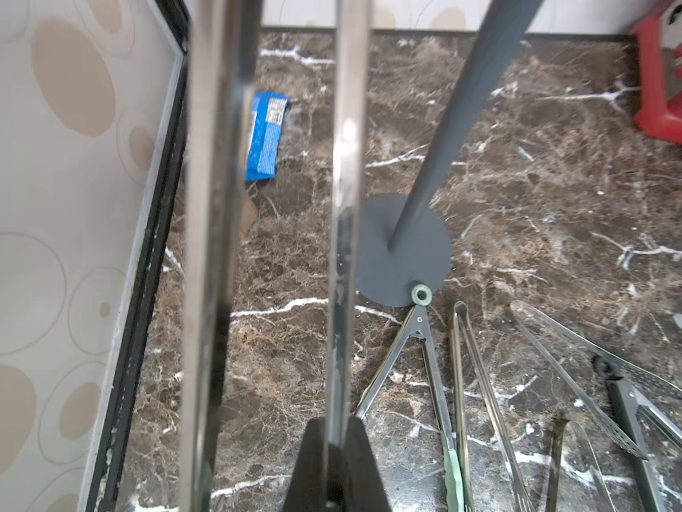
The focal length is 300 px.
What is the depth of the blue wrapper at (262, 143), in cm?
43.8
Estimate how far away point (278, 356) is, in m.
0.346
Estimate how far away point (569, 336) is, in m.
0.337
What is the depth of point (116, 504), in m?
0.312
